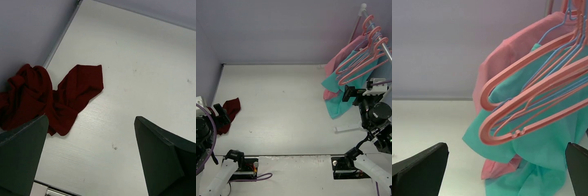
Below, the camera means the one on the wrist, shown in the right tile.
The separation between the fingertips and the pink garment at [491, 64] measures 10.0 inches.
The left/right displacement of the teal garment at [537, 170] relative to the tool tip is 3.4 inches to the right.
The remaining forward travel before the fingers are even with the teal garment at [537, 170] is 6.7 inches.
